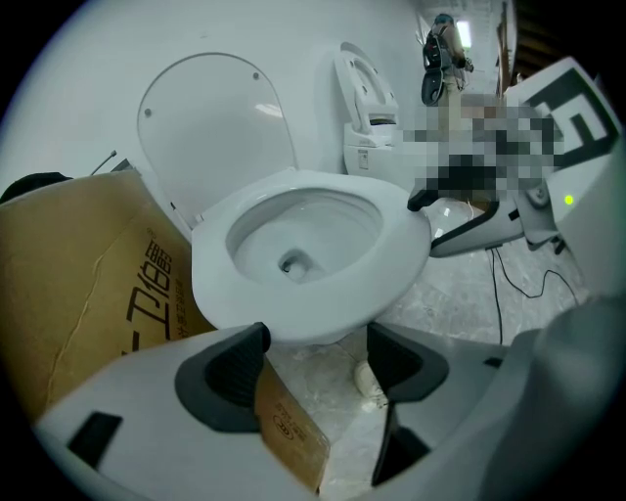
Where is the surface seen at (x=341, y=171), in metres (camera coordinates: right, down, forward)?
(0.192, -0.519, 0.897)

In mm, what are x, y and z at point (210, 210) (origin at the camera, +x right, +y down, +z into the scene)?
(-254, -98, 320)

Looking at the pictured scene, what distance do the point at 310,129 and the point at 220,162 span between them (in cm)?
56.6

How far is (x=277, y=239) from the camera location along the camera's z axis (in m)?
0.442

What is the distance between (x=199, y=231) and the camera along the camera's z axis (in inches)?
10.77

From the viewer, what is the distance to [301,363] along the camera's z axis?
16.41 inches

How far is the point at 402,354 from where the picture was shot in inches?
2.48

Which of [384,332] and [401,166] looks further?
[401,166]

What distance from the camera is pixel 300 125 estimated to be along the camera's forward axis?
1.945 ft

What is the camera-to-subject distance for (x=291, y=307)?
11.9cm

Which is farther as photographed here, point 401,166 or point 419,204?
point 401,166

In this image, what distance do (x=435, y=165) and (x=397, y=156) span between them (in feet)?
1.911

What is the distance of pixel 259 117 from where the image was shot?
296 millimetres

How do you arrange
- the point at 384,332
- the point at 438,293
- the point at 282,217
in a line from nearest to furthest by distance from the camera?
the point at 384,332 → the point at 282,217 → the point at 438,293

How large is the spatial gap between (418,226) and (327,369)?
485 mm

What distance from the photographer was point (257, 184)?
0.371m

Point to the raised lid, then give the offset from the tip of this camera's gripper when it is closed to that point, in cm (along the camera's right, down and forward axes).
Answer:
(210, 127), offset (-24.5, -33.9, 13.2)

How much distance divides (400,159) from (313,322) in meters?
0.734
